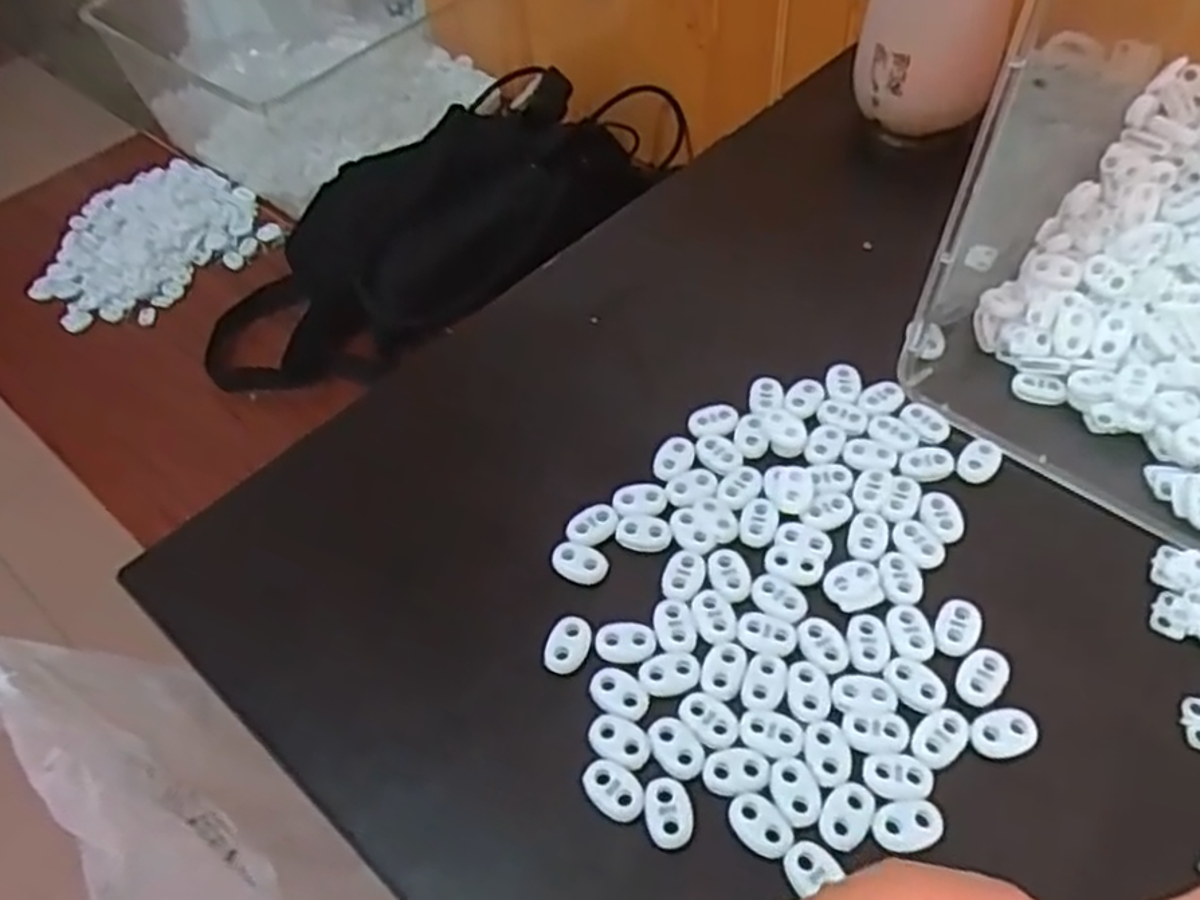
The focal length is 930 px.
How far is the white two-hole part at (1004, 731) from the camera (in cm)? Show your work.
Edge pixels: (970, 733), (1039, 733)
Actual size ~ 2.4 cm
Size in pixels = 1039 - 970 = 69 px
Depth = focal length * actual size / size in pixels = 930 * 2.4 / 69 = 32.3 cm
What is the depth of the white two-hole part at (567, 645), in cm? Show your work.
Edge pixels: (567, 616), (567, 675)
Actual size ~ 2.2 cm
Size in pixels = 675 - 616 = 59 px
Depth = focal length * actual size / size in pixels = 930 * 2.2 / 59 = 34.7 cm
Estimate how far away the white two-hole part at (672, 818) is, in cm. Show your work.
Edge pixels: (668, 777), (668, 850)
Actual size ~ 2.4 cm
Size in pixels = 850 - 777 = 73 px
Depth = focal length * actual size / size in pixels = 930 * 2.4 / 73 = 30.6 cm
